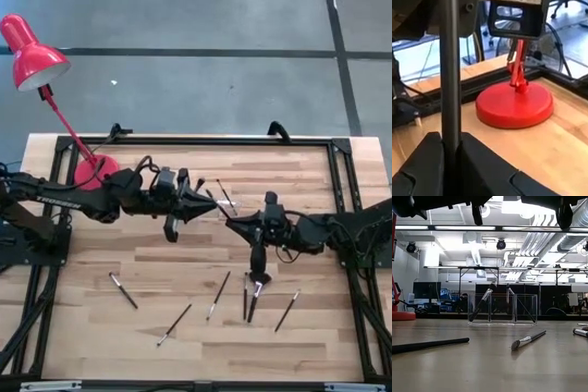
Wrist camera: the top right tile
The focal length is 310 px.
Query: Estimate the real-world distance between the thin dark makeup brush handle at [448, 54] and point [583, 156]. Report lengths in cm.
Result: 44.4 cm
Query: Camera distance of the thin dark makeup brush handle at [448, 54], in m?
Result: 0.102 m
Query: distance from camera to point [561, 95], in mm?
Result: 672 mm
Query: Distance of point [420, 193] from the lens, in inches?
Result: 2.5 in
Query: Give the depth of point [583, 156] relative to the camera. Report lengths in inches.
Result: 20.0 in
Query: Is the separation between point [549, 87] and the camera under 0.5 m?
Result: no
